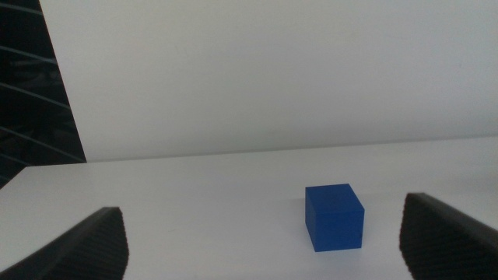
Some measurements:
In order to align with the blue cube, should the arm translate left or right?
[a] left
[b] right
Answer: b
